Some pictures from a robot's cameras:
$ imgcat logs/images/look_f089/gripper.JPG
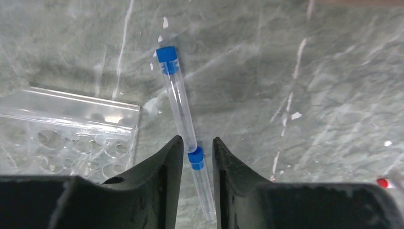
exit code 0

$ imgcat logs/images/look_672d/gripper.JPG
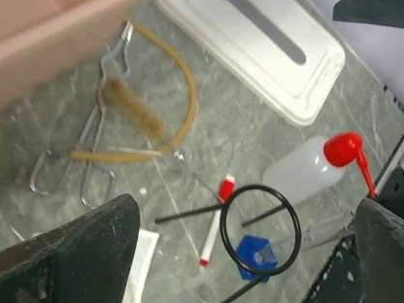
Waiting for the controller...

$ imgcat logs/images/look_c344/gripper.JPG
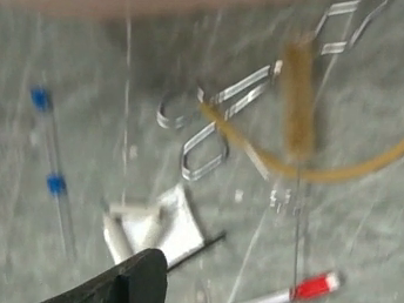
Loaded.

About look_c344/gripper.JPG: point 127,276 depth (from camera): 12.3 cm
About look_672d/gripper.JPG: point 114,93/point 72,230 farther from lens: point 114,93
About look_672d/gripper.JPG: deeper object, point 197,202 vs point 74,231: point 197,202
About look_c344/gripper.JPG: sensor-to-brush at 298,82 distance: 38.9 cm
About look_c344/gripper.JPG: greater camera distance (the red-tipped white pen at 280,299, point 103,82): point 103,82
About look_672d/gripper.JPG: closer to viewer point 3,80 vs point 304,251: point 3,80
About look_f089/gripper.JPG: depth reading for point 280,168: 20.8 cm
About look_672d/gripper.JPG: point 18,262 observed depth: 9.0 cm
